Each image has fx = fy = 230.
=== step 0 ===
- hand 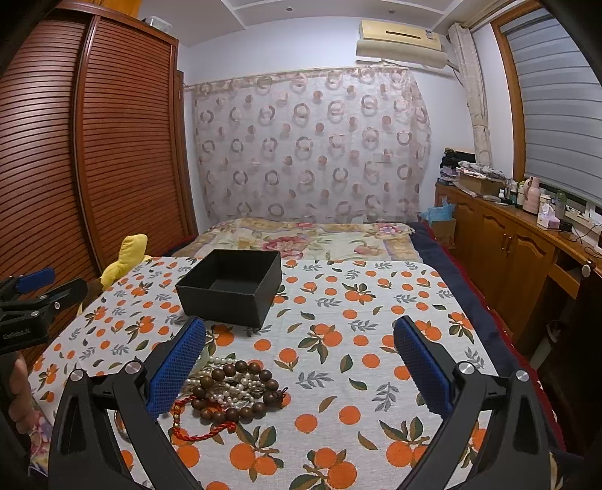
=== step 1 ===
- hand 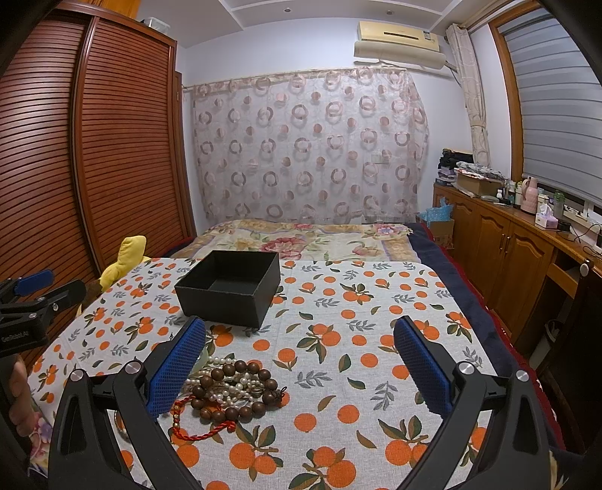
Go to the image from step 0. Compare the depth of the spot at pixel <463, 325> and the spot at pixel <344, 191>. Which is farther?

The spot at pixel <344, 191>

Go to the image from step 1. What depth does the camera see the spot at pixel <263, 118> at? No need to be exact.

~190 cm

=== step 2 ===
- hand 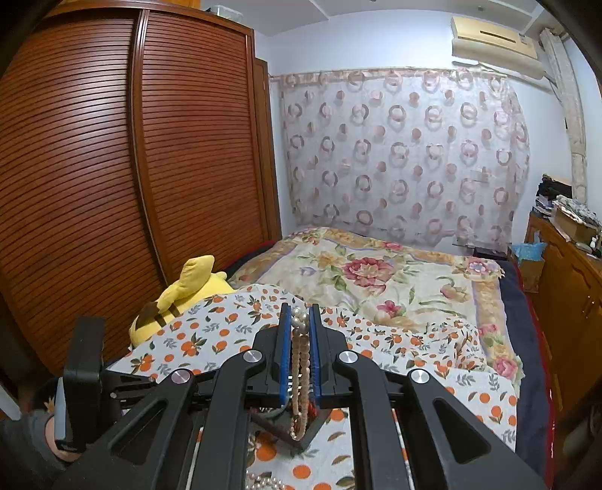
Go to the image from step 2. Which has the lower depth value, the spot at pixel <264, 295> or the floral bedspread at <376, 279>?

The spot at pixel <264, 295>

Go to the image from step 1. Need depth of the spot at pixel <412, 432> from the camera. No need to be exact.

~15 cm

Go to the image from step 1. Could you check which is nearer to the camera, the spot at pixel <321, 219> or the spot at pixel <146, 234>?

The spot at pixel <146, 234>

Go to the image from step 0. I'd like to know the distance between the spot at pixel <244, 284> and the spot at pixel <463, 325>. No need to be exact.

~37 cm

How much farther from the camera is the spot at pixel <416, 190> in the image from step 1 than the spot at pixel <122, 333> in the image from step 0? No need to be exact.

171 cm

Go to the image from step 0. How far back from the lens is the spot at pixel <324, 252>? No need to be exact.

~119 cm

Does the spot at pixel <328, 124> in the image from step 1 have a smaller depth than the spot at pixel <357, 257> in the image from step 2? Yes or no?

No

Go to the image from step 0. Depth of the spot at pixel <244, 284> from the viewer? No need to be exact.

~40 cm

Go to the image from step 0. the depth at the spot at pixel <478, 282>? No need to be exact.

~132 cm

